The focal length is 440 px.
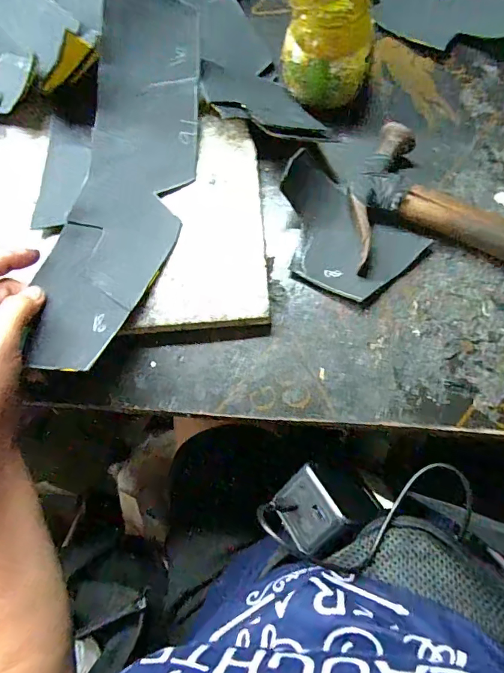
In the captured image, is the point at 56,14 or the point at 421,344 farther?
the point at 56,14

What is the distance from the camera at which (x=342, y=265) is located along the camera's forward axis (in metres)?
0.34

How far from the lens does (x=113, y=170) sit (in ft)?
1.14

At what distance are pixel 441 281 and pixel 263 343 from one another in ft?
0.47

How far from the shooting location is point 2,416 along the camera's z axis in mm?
285

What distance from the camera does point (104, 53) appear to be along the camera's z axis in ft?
1.11

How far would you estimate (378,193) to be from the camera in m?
0.33

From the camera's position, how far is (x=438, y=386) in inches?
12.48

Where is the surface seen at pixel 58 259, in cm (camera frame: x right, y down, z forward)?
(-14.9, -6.0, 32.9)

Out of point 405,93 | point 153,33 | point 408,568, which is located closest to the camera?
point 408,568

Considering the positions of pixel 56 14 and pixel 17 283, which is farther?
pixel 56 14

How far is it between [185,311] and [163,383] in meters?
0.06

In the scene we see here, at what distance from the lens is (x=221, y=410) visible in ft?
1.07

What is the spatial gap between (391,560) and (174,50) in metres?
0.42

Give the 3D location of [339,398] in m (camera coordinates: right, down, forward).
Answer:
(0.063, 0.045, 0.320)

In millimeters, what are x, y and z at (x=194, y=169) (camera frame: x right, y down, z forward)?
(-48, -139, 356)

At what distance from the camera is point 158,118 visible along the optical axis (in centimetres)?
35.3

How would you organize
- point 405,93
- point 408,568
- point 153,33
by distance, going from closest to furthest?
point 408,568
point 153,33
point 405,93

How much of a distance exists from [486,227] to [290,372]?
176 millimetres

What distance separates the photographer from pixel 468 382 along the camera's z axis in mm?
316

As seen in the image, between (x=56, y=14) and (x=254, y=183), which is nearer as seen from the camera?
(x=254, y=183)

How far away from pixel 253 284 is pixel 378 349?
104 mm

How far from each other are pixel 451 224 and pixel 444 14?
0.736 ft
